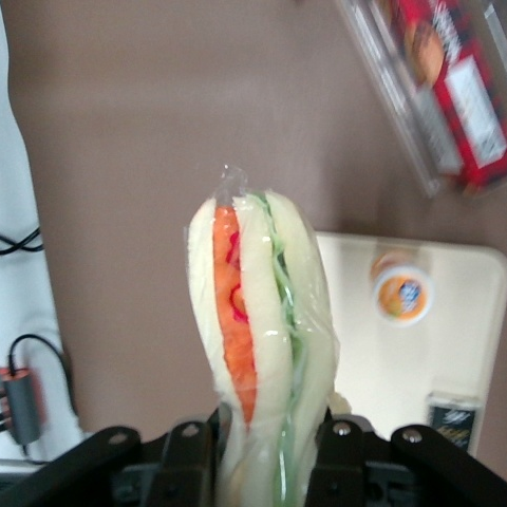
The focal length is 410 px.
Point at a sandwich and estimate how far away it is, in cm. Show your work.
Location: (257, 280)
Edge pixels: (207, 357), (337, 341)
Size in the image = √((337 − 207)² + (357 − 341)²) = 131 px
Actual size ≈ 4.0 cm
Distance from the camera = focal length × actual size / size in the image = 410 × 4.0 / 131 = 12.5 cm
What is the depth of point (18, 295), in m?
0.51
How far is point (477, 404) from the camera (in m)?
0.45
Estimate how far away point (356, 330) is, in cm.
45.8
